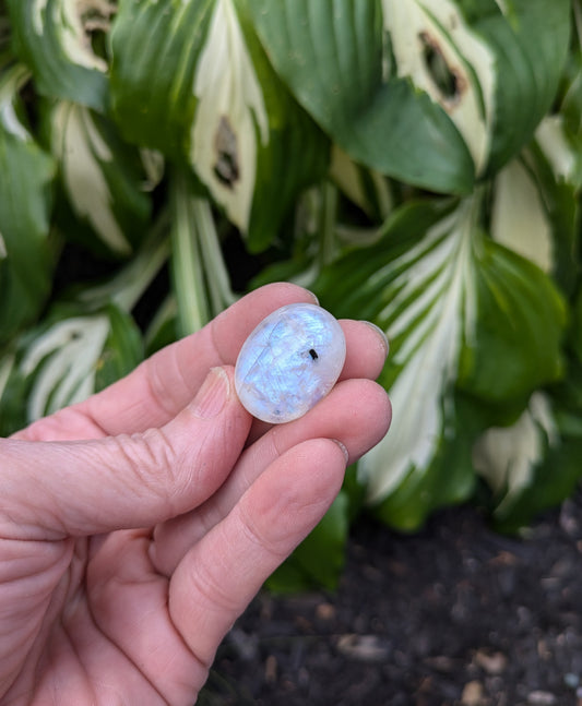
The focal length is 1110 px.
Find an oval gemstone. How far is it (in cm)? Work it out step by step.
Location: (289, 362)
Opposite edges: (251, 414), (328, 312)
Span in the image = √((328 - 251)² + (414 - 312)²) = 128 px
True span ≈ 2.4 cm
Depth = focal length × true span / span in the image = 1110 × 2.4 / 128 = 20.8 cm
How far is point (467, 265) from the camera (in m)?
0.287
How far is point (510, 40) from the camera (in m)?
0.256
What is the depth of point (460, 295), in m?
0.286
